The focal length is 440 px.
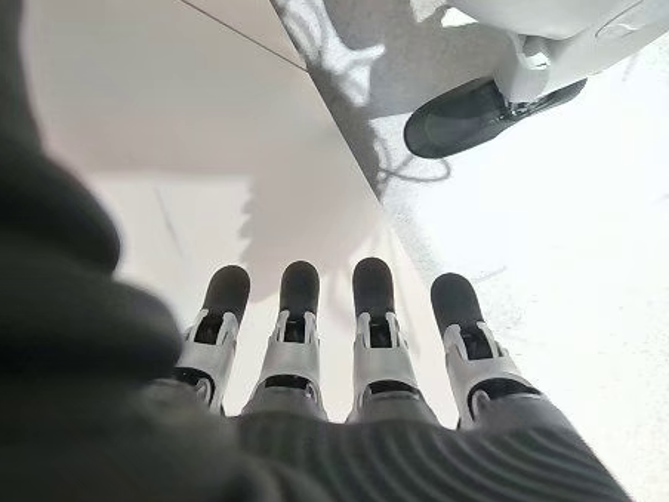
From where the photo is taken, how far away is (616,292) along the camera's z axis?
501mm

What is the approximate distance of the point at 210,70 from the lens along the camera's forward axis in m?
0.260

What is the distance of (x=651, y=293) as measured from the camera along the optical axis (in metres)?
0.493

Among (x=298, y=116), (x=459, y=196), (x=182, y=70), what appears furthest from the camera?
(x=459, y=196)

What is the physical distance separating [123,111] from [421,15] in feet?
1.417

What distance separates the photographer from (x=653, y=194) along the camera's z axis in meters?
0.482

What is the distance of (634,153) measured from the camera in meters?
0.482

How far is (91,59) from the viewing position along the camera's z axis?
0.163m

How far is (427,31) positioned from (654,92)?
233 mm

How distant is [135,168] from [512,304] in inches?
18.59

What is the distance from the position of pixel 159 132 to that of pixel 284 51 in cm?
29.6

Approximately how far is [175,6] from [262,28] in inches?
6.33

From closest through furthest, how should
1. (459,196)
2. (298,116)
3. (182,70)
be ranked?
1. (182,70)
2. (298,116)
3. (459,196)

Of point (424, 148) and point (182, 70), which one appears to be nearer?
point (182, 70)

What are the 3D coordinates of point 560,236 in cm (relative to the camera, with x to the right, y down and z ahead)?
(24.6, -1.5, 50.7)

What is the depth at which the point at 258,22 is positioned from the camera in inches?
15.74

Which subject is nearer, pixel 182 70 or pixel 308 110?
pixel 182 70

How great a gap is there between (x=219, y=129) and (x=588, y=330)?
468 millimetres

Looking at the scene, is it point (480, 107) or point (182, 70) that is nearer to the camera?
point (182, 70)

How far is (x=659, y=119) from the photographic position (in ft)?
1.551

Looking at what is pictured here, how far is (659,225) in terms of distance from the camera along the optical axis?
0.484 meters

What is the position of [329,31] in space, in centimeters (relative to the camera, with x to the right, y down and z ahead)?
(-0.8, -25.1, 53.0)

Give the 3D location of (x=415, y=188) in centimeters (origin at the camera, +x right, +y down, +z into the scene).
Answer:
(9.4, -7.3, 53.5)
